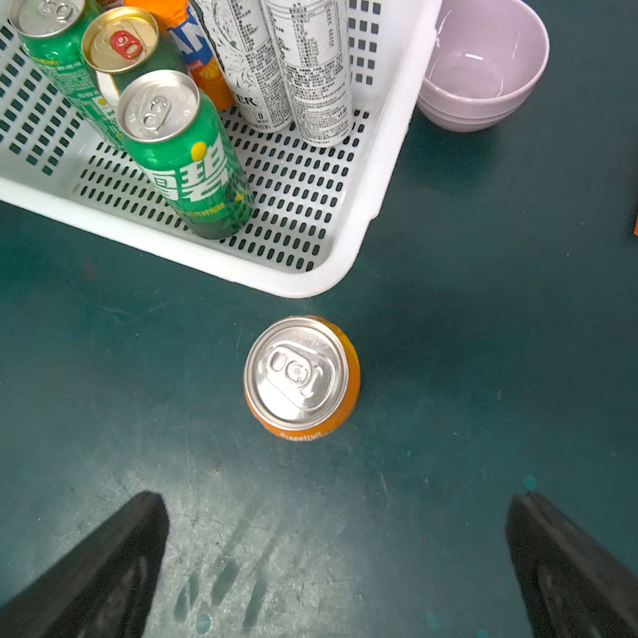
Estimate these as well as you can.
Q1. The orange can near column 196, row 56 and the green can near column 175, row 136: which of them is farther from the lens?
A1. Probably the orange can.

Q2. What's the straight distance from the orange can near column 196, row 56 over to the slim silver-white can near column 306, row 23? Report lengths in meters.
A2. Straight line: 0.124m.

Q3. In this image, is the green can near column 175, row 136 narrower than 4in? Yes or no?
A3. yes

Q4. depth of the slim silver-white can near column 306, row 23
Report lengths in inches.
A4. Its depth is about 9.2in.

